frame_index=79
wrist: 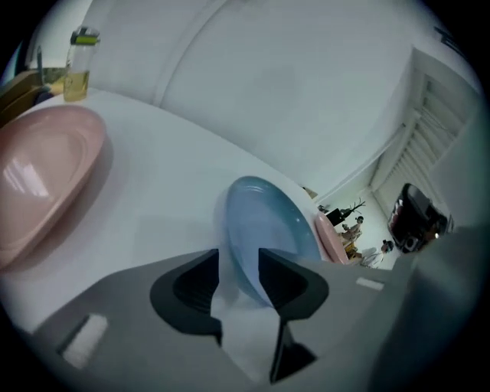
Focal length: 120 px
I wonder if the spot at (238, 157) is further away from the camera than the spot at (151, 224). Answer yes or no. Yes
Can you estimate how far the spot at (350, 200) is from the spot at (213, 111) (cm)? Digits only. 436.5
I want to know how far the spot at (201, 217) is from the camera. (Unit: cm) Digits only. 16.0
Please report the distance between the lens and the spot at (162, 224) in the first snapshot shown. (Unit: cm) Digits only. 11.9
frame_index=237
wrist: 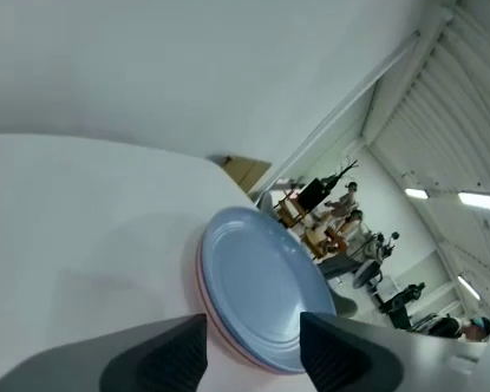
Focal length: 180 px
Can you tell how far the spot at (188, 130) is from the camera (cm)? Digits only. 57.2
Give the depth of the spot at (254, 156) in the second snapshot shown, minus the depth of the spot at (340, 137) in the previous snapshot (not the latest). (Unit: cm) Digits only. 44.1
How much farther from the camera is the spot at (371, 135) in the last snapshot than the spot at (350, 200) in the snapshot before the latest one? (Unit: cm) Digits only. 79.9
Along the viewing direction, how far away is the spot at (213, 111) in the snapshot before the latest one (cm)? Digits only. 34.5
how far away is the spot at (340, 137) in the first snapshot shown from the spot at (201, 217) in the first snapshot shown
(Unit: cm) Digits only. 94.6
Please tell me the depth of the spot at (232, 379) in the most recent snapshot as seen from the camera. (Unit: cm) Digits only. 12.6
